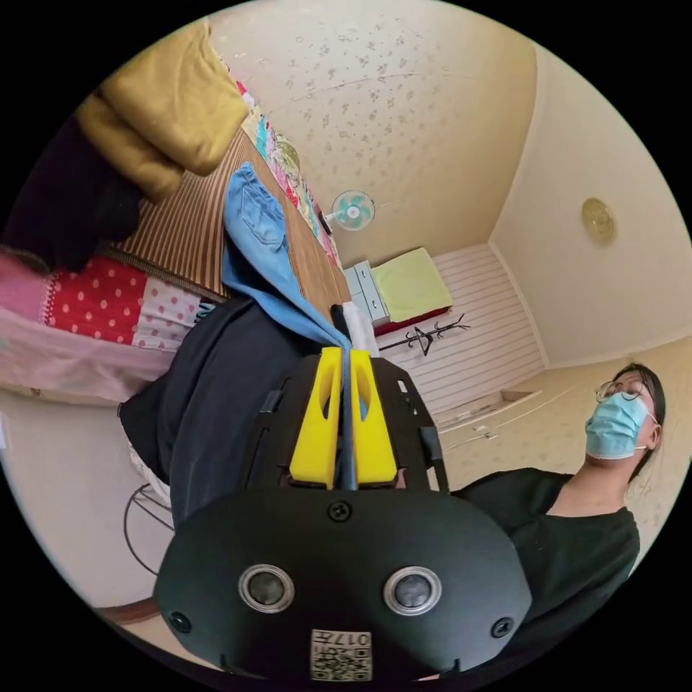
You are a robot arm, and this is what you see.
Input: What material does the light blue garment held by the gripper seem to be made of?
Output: The light blue garment seems to be made of denim.
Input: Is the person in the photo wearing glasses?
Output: Yes, the person is wearing glasses.
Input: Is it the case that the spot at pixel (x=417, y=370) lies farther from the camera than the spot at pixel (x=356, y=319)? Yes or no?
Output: yes
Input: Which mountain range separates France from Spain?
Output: The Pyrenees
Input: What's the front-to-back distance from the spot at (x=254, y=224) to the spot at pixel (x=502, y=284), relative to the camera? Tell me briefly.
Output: Looks like 268.5 cm.
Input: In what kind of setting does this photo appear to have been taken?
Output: The photo appears to have been taken indoors, in a bedroom.
